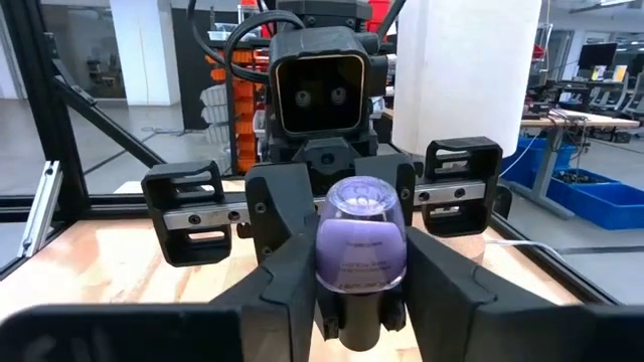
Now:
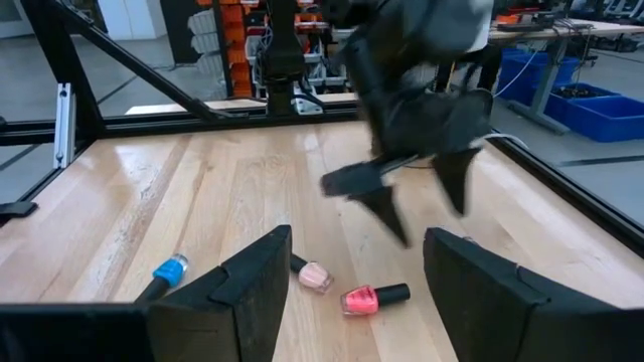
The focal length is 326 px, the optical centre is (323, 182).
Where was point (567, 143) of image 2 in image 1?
[573, 228]
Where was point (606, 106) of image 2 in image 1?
[608, 193]
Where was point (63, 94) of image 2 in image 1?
[49, 172]
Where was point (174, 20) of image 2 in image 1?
[188, 92]
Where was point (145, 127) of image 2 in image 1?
[134, 209]
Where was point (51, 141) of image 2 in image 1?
[27, 220]
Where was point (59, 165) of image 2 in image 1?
[24, 253]
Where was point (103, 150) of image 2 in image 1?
[81, 235]
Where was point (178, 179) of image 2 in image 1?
[159, 281]
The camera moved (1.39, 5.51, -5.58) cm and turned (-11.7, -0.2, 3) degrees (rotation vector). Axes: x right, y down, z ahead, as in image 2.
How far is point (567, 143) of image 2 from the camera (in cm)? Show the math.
Same point in image 1: (573, 228)
Lens distortion: small
With the camera's turn undone = (573, 228) rotated by (11.7, 0.2, -3) degrees = (574, 148)
Parallax in x = 574 − 567 = 7 px, too small to triangulate
Estimated depth ≈ 250.9 cm
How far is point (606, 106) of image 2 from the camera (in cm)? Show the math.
Same point in image 1: (608, 193)
Lens distortion: small
With the camera's turn undone = (608, 193) rotated by (11.7, 0.2, -3) degrees = (614, 110)
Parallax in x = 614 − 606 = 8 px, too small to triangulate
Estimated depth ≈ 268.5 cm
